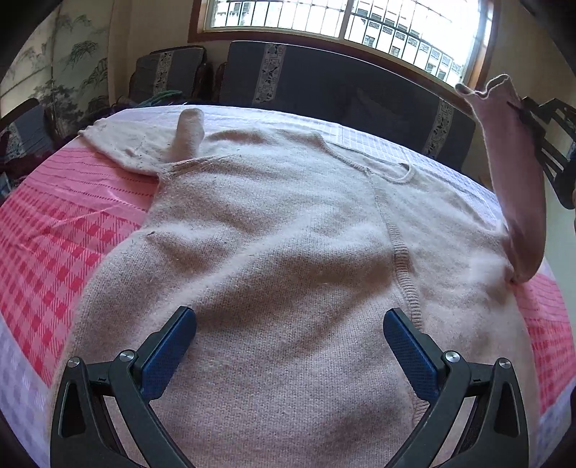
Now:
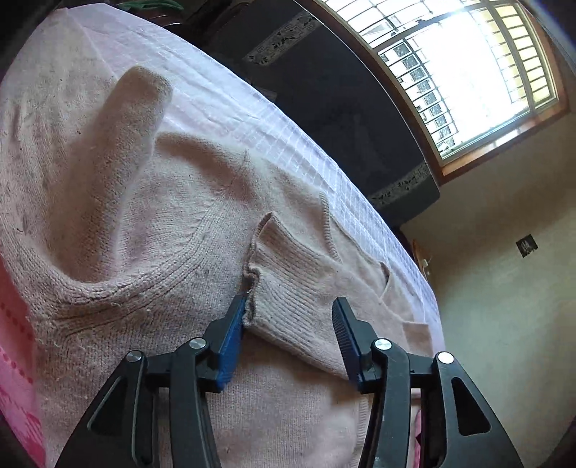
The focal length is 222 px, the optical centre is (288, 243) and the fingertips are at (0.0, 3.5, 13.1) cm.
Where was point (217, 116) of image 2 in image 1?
[235, 125]
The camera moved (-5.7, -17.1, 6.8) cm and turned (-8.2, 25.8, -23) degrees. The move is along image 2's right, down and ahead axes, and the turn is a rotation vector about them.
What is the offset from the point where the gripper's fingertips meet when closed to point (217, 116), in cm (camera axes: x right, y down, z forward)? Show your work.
Same point in image 1: (235, 125)
Lens distortion: too large to triangulate
Estimated depth ≈ 18.7 cm
Right of the camera ≈ -7.2 cm
Down from the camera ≈ -12.7 cm
Offset = (right, down, depth) − fingertips = (-7.2, -12.7, 18.7) − (0.0, 3.5, 13.1) = (-7.2, -16.2, 5.6) cm
Would the fingertips close on that exact spot? no
